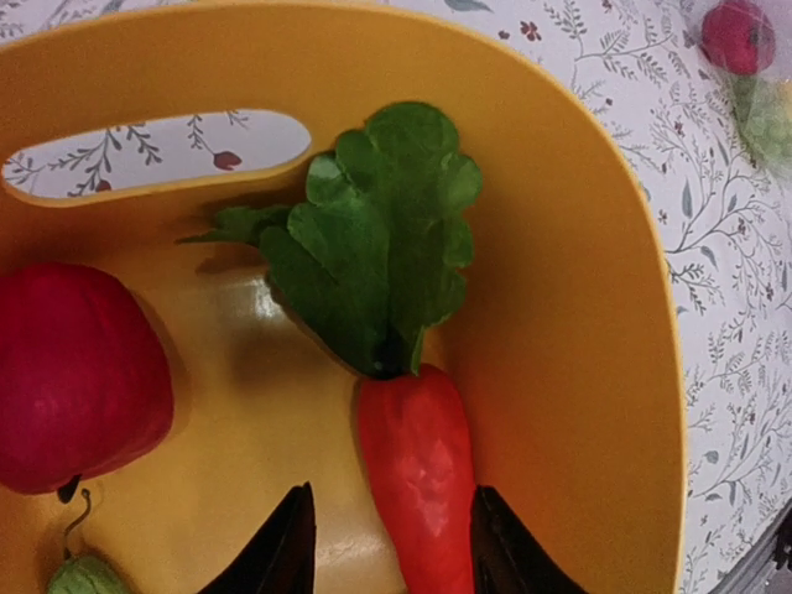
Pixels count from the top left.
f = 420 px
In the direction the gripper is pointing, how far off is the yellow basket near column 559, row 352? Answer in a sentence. Only counting the approach direction, the yellow basket is forward of the fingertip plane by 2.6 cm.
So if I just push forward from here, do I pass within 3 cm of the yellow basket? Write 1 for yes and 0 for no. 0
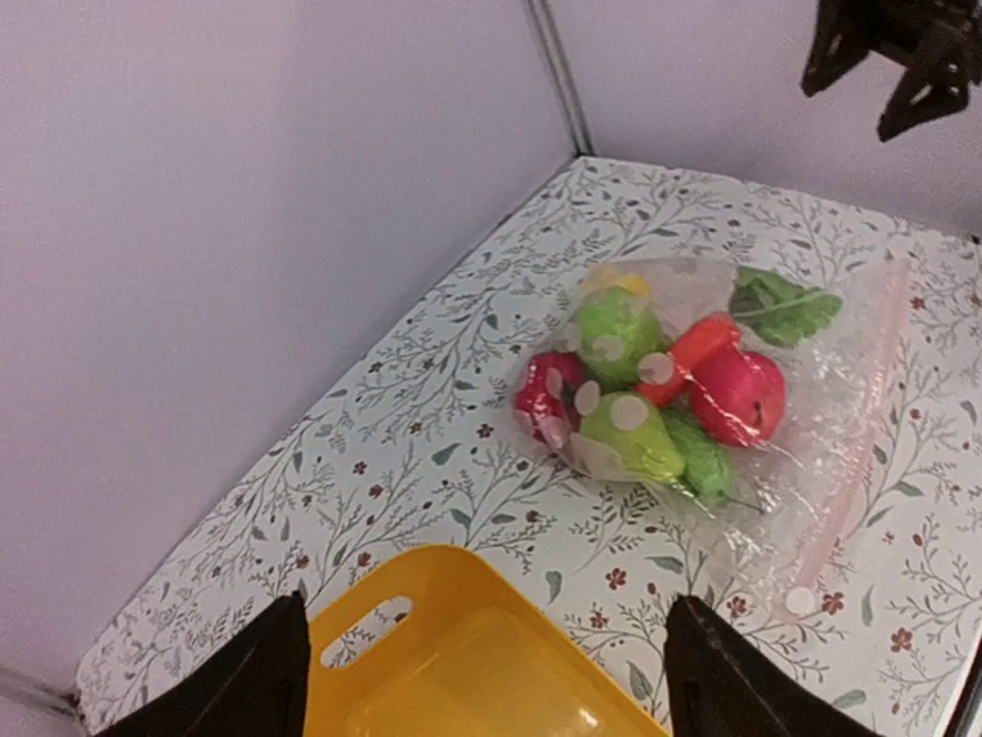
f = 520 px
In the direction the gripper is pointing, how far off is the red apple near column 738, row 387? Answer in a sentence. Only counting the approach direction, the red apple near column 738, row 387 is forward of the fingertip plane by 24.1 cm.
